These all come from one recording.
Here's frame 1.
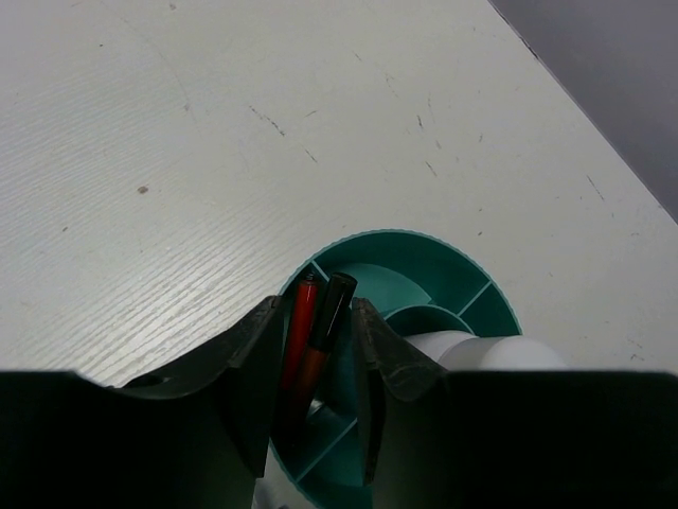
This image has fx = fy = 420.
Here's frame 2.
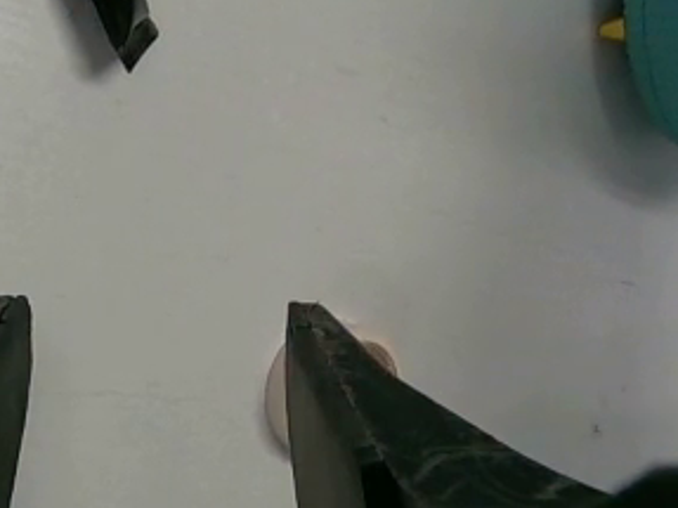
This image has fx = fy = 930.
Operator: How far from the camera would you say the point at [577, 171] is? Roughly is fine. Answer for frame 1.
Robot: ~16 in
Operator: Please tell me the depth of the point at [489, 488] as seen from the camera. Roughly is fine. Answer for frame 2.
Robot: ~3 in
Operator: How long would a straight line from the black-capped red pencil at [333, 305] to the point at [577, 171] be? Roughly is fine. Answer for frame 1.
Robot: ~13 in
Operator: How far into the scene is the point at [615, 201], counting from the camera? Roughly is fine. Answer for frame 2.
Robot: ~17 in
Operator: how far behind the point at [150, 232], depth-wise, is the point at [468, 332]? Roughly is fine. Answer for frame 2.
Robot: ~4 in
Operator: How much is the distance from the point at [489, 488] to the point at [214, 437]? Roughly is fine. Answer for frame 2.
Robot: ~9 in
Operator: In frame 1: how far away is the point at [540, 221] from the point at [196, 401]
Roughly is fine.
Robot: ~15 in
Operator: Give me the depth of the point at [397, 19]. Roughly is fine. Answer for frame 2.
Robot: ~13 in
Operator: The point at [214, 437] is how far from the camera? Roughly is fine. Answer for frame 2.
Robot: ~12 in
